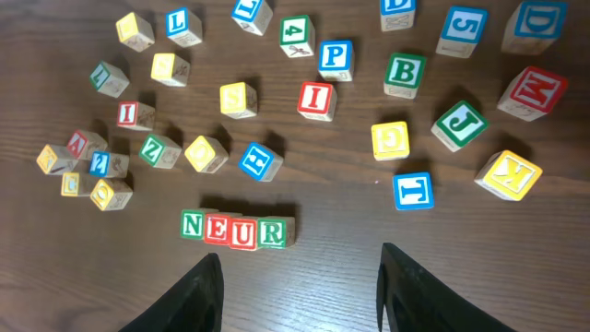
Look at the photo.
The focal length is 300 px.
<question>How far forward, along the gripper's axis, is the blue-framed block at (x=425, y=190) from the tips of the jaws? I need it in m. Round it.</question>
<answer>about 0.15 metres</answer>
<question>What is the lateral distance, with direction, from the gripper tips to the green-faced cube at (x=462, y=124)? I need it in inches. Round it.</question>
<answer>right 6 inches</answer>
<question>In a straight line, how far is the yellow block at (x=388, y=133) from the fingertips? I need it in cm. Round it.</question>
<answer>about 20 centimetres</answer>
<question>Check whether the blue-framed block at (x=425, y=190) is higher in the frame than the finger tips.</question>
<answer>yes</answer>
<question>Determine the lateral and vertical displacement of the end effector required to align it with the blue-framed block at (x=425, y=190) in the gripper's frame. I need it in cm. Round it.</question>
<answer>right 11 centimetres, then down 5 centimetres</answer>
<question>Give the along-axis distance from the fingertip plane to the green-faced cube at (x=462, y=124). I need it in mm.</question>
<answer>about 169 millimetres</answer>
